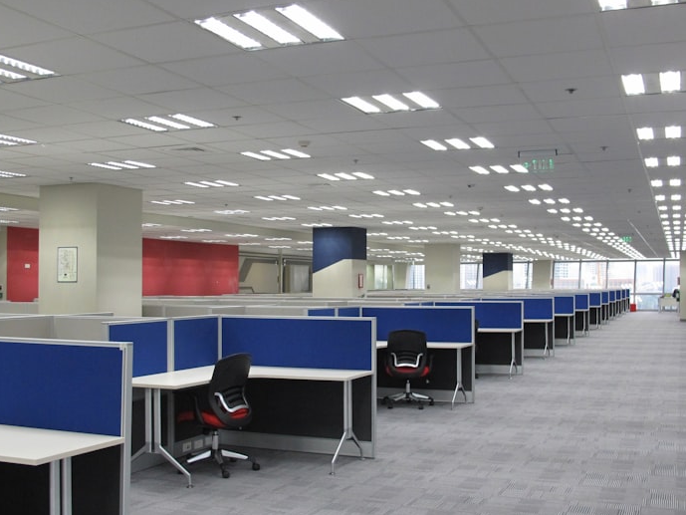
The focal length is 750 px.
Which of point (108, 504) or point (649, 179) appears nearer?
point (108, 504)

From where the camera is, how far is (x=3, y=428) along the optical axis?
11.1 feet

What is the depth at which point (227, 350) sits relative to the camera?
235 inches

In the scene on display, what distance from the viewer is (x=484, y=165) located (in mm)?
9507

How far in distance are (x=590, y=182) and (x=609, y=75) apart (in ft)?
18.9

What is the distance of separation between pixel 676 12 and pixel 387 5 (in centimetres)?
157

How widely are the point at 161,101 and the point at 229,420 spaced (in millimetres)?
2814

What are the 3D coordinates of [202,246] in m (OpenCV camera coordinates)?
(-4.71, -0.36, 25.24)

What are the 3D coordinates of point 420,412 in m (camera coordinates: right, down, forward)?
(0.80, 1.60, 7.68)

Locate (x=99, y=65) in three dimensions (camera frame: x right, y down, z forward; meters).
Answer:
(-1.68, -1.32, 5.22)

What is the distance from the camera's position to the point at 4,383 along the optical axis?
11.5 feet

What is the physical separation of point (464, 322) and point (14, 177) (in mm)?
6642

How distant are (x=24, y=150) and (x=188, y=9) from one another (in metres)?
5.16

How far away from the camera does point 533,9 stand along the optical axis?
4.11 m

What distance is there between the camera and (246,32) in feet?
15.0

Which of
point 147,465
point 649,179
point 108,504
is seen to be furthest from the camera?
point 649,179

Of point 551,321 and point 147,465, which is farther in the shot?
point 551,321

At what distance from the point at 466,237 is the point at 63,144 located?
617 inches

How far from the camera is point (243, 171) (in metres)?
10.0

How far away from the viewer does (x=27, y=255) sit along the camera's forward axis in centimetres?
1905

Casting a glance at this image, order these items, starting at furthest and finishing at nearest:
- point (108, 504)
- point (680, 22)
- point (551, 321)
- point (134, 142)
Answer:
point (551, 321) > point (134, 142) > point (680, 22) > point (108, 504)

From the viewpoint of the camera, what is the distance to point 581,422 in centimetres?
708

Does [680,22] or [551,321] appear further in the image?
[551,321]
